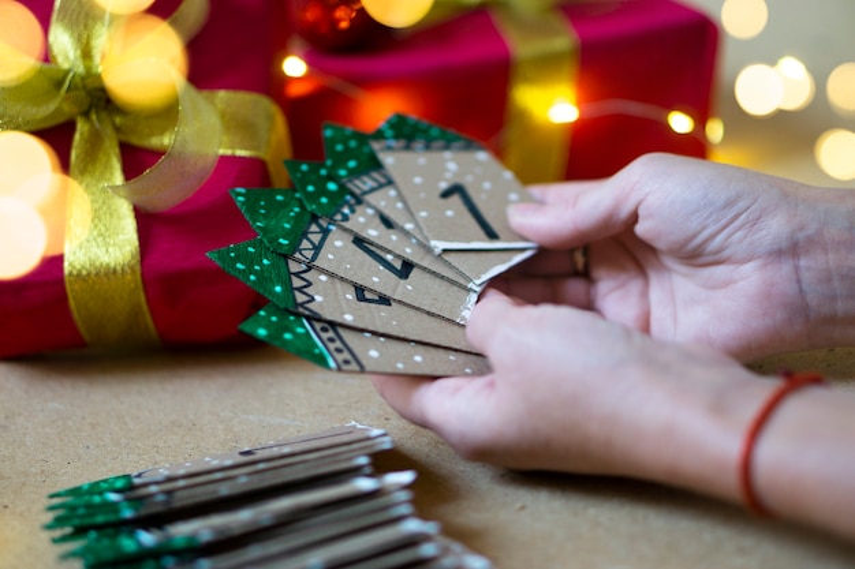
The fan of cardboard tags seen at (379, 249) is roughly 13.0 centimeters across.
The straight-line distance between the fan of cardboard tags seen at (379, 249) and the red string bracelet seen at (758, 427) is 21.9 centimeters.
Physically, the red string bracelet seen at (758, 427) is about 5.4 centimeters in length.
